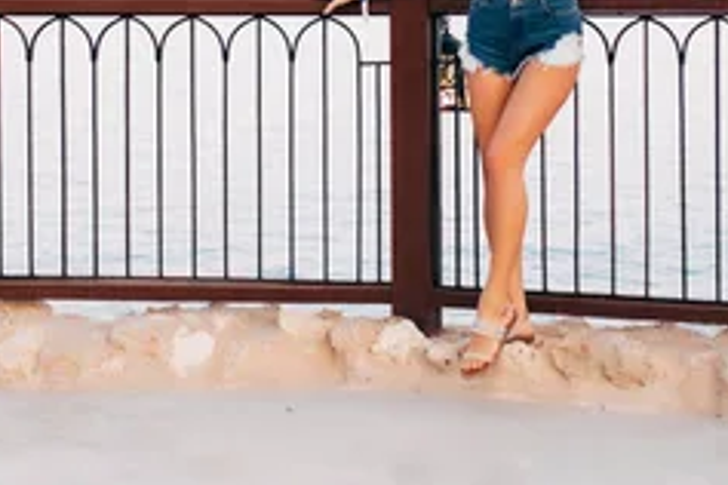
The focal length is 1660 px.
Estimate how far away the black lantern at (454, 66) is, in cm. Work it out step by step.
Opposite edges: (445, 19), (451, 112)
Real size: about 31.6 cm
Size in the image = sqrt((451 - 445)^2 + (112 - 19)^2) = 93 px
Depth = focal length * real size / size in the image = 1660 * 31.6 / 93 = 564.0 cm
